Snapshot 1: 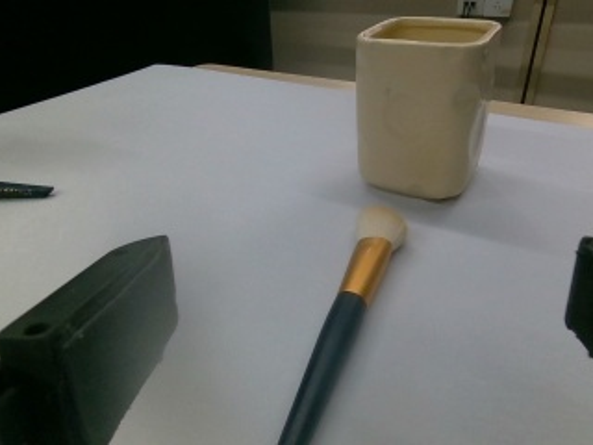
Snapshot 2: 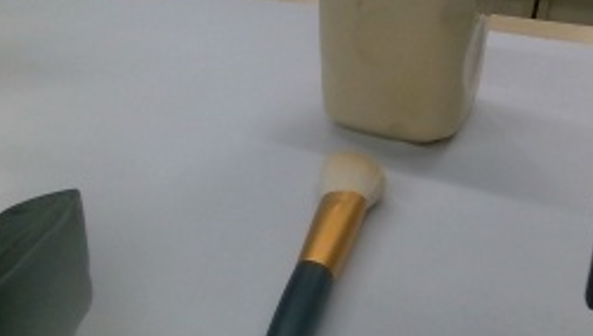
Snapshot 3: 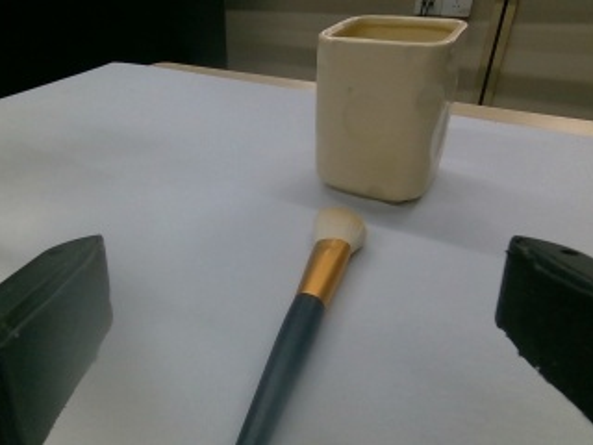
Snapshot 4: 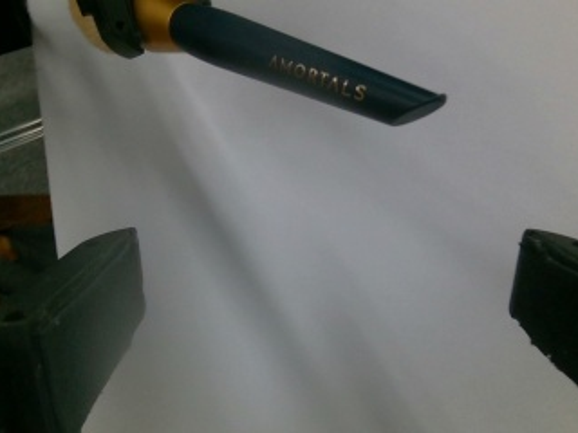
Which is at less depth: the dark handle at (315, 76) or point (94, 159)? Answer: The dark handle at (315, 76).
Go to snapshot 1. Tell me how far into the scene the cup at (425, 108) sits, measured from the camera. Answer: 24.3 cm.
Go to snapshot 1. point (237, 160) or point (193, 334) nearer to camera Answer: Point (193, 334).
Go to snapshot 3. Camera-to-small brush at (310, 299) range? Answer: 20.0 cm.
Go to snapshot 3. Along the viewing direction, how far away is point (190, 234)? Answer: 26.7 cm.
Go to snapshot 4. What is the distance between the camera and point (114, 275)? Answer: 7.7 cm.
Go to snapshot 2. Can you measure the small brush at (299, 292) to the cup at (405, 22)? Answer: 14.1 cm.
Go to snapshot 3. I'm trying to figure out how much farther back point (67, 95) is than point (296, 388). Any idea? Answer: 34.2 cm.
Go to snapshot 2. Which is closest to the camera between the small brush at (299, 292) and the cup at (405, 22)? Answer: The small brush.
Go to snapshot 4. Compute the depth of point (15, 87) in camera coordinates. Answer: 128.0 cm.
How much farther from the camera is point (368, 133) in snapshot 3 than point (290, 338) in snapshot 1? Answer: 6.2 cm.
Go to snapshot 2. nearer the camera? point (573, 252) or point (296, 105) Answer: Point (573, 252).
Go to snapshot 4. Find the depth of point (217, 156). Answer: 23.7 cm.
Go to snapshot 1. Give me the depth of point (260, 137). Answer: 40.6 cm.
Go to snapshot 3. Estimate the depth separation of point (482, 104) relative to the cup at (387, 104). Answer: 118.7 cm.
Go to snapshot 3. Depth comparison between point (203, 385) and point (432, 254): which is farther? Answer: Point (432, 254).
